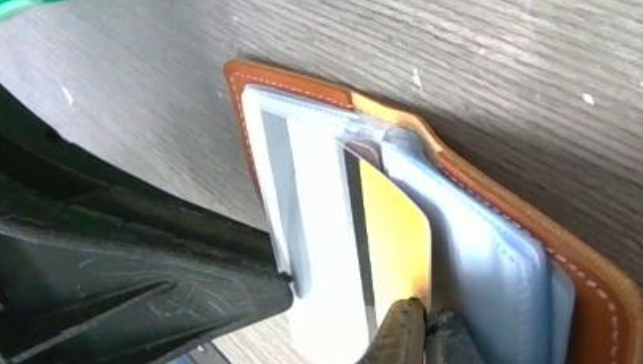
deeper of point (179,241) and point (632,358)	Point (179,241).
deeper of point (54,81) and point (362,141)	Point (54,81).
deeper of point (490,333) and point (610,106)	Point (490,333).
